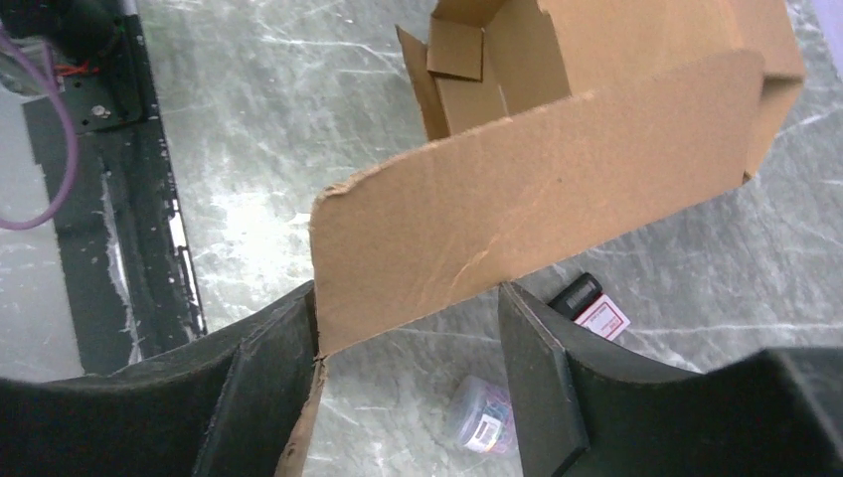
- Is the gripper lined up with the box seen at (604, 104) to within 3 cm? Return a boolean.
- false
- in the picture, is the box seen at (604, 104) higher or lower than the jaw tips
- The box seen at (604, 104) is higher in the picture.
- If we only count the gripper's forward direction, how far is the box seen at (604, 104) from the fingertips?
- That'd be 30 mm.
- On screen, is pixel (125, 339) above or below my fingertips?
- Pixel (125, 339) appears below the fingertips in the photo.
